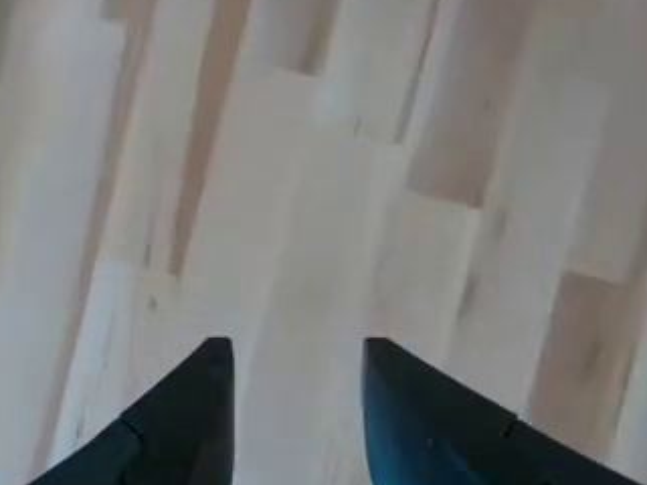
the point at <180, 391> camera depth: 8 centimeters
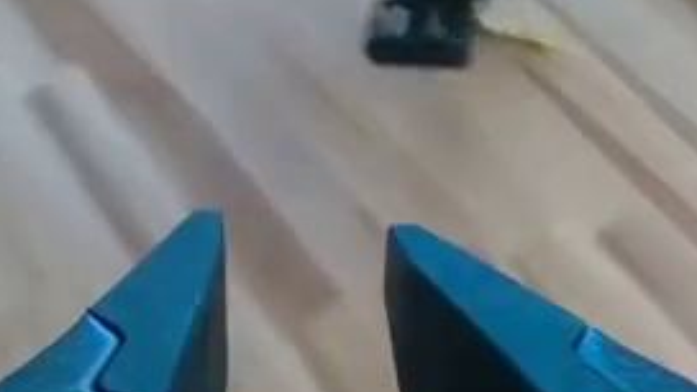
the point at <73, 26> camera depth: 54 centimeters
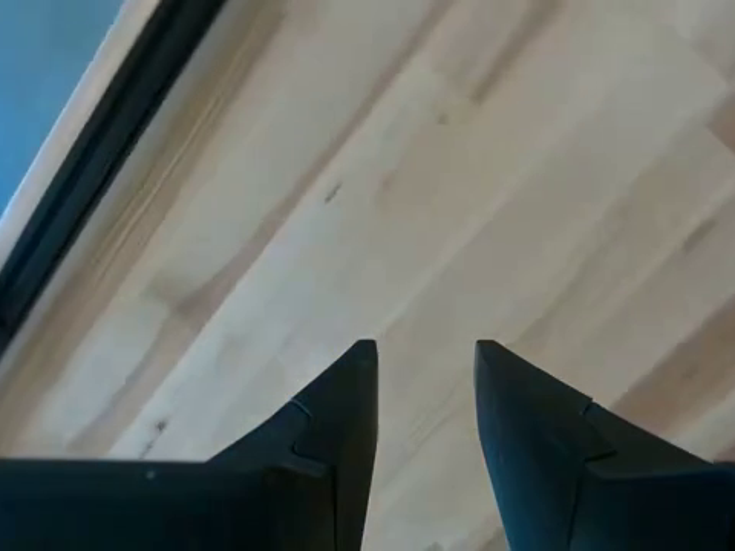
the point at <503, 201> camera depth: 27 centimeters
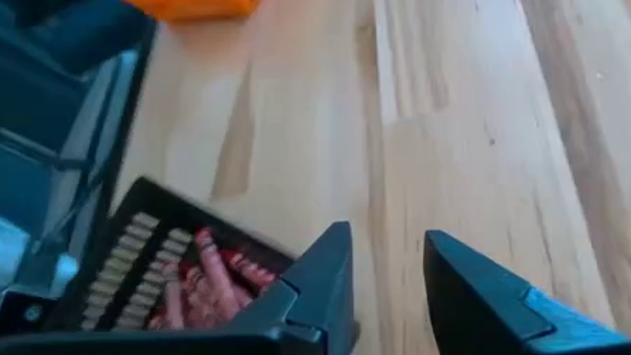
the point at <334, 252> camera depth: 9 centimeters
